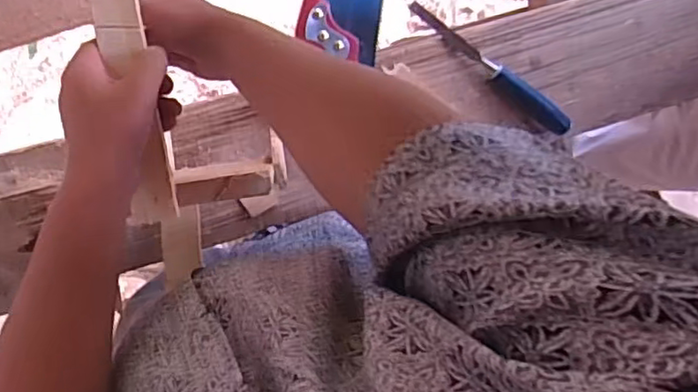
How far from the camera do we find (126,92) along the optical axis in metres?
0.441

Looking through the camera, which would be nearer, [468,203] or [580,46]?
[468,203]

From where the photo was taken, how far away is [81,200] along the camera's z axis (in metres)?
0.400

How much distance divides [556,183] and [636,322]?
10.3 centimetres

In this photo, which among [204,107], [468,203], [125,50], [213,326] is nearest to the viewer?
[468,203]

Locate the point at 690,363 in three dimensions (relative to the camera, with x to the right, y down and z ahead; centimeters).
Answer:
(9.6, 4.9, 20.4)

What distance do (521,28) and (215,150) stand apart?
1.266ft

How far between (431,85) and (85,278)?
476 millimetres

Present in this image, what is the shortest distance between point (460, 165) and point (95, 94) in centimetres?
26.2

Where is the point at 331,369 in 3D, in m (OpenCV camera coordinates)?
(-0.011, 0.083, 0.304)

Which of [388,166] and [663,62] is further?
[663,62]

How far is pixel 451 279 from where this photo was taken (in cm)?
30.4

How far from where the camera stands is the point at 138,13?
471 mm

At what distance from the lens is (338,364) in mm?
320

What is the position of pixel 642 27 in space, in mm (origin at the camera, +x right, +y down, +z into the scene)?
(342, -204, 841)

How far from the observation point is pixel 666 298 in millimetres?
224

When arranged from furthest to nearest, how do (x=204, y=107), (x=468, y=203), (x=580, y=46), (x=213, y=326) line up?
(x=580, y=46), (x=204, y=107), (x=213, y=326), (x=468, y=203)

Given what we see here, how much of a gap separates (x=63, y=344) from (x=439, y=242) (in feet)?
0.778

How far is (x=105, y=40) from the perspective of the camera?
1.529 feet

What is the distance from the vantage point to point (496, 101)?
780 mm

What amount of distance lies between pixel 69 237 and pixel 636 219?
319 millimetres

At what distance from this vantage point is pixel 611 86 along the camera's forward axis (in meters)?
0.831

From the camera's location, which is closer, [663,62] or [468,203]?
[468,203]
